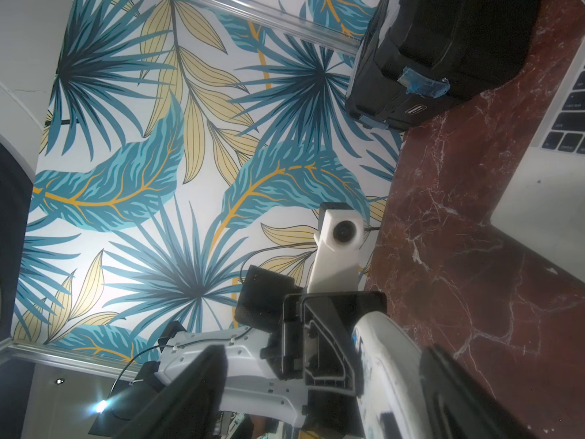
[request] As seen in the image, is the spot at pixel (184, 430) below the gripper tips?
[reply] yes
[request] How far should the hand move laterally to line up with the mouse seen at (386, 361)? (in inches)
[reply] 1.2 to the right
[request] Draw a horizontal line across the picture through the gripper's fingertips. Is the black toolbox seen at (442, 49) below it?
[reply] no
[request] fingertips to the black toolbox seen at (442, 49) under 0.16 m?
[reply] no
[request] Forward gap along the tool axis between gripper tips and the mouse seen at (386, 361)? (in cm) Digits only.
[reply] 1.2
